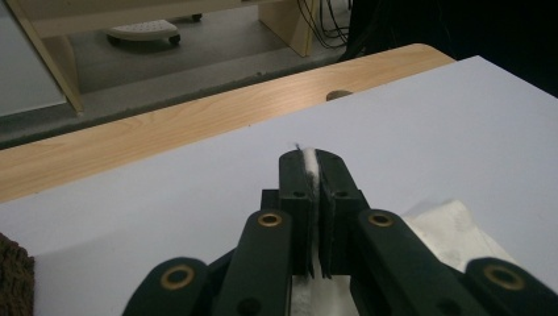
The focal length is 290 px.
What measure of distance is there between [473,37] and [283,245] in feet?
3.568

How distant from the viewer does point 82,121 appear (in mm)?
1188

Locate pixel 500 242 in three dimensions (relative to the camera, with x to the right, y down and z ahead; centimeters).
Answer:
(18.1, 6.9, 23.1)

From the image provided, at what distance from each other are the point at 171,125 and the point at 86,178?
4.33 inches

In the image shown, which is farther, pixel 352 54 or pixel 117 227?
pixel 352 54

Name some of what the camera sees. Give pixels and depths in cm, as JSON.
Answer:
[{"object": "cloth", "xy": [309, 161], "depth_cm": 10.2}]

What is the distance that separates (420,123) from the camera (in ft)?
1.082

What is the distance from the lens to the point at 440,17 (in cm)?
97.4

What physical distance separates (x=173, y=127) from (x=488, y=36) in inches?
37.48

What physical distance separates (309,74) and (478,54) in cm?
75.0

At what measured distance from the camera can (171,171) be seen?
0.267 metres

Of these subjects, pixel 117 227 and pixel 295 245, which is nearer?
pixel 295 245

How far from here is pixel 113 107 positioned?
4.119 feet

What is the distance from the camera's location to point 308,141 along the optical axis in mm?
302

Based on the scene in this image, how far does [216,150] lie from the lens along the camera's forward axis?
288mm

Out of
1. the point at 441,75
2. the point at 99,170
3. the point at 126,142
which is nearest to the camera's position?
the point at 99,170

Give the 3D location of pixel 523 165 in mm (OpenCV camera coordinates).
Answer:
(251, 8, 292)

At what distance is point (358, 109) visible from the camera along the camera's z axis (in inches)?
13.44
